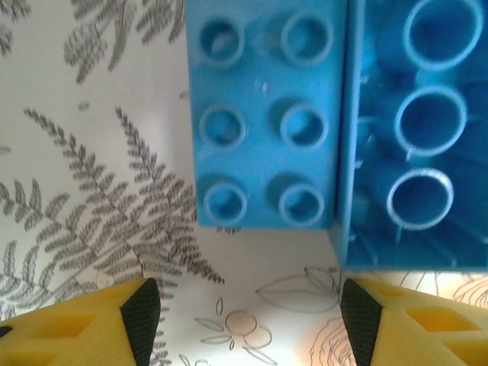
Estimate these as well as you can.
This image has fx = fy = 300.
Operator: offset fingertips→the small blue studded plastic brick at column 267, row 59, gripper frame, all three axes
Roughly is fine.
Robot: 0 centimeters to the right, 7 centimeters up and 1 centimeter back
